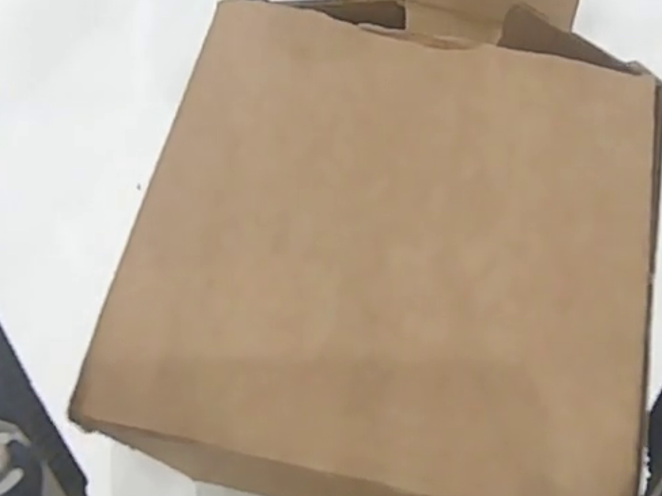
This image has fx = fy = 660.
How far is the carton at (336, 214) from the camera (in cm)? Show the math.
True size ~ 8.4 cm
Opposite edges: (153, 173), (653, 286)
Size in pixels = sqrt((653 - 153)**2 + (286 - 173)**2) = 513 px
Distance from the camera = focal length * true size / size in pixels = 660 * 8.4 / 513 = 10.8 cm
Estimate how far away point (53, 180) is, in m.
0.20
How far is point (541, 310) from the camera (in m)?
0.10
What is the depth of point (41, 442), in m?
0.09
